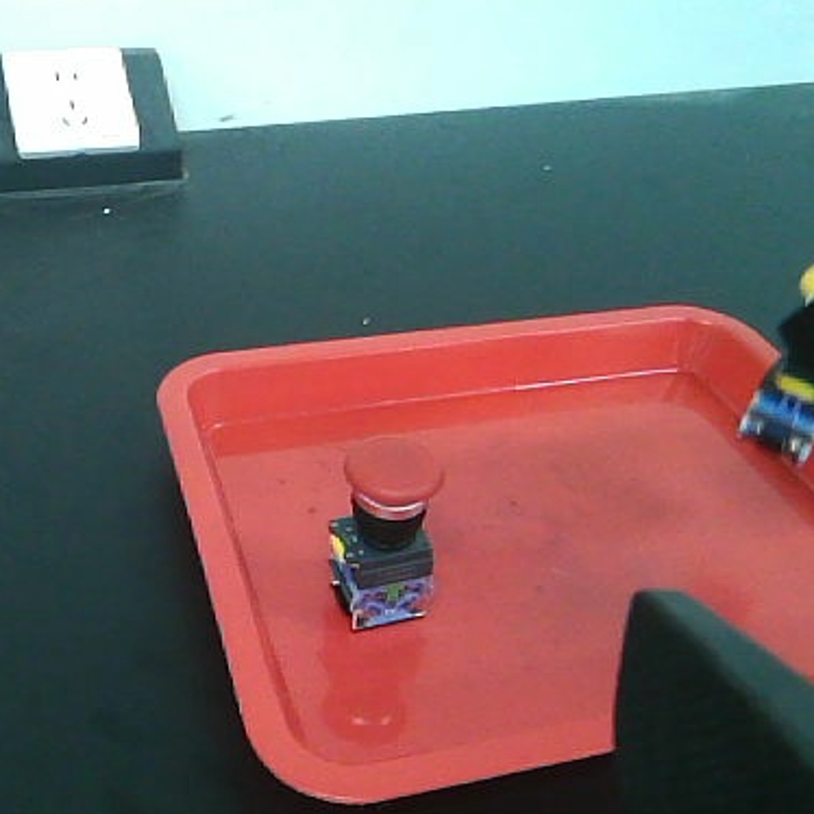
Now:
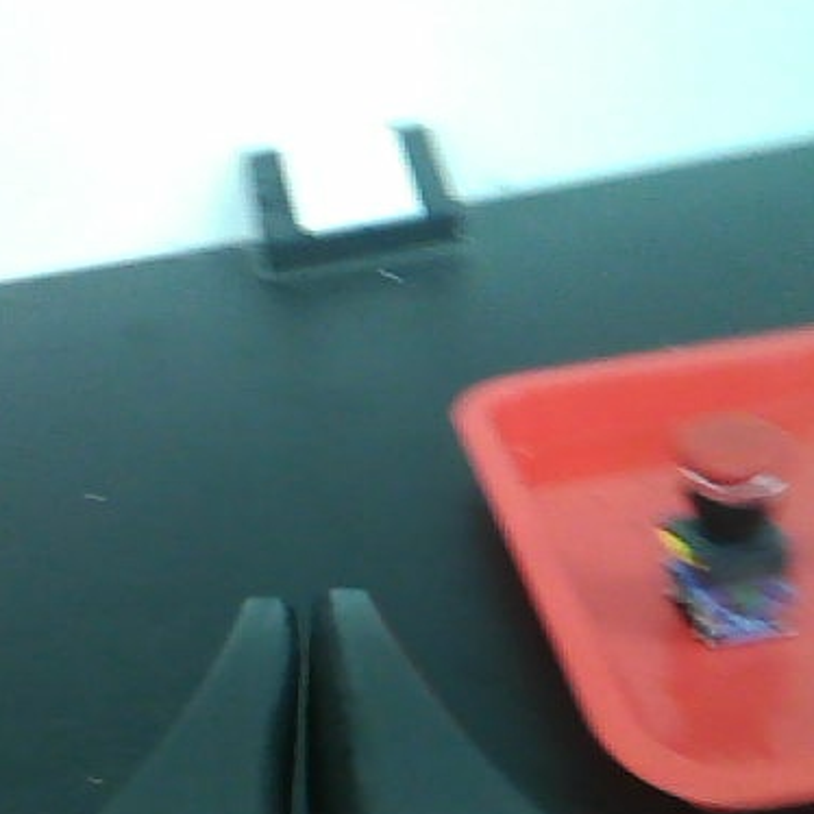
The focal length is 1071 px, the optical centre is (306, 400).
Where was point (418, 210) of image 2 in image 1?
[140, 141]
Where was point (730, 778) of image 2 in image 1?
[355, 776]
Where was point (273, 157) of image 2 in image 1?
out of view
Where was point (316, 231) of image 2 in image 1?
[30, 153]
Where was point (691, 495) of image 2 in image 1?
[356, 506]
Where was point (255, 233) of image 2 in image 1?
out of view
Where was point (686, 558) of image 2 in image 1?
[345, 558]
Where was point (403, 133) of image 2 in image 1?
[131, 56]
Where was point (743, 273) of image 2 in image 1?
[437, 247]
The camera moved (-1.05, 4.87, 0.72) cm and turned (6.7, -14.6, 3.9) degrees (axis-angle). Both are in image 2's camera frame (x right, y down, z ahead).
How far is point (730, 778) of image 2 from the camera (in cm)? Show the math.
In image 1: (355, 776)
Lens distortion: small
Without the rotation = (355, 776) rotated by (-6.7, 14.6, -3.9) degrees = (682, 933)
Disparity in y = 933 - 778 = 155 px
Pixels from centre = 933 - 400 = 533 px
Depth = (focal length · move down - pixels from centre · move ahead) / disparity = (1071 · 4.87 - 533 · 0.72) / 155 = (5215.77 - 383.76) / 155 = 4832.01 / 155 = 31.2 cm
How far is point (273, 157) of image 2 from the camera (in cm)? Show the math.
In image 1: out of view, so can't triangulate
Depth by eye ≈ 82.2 cm
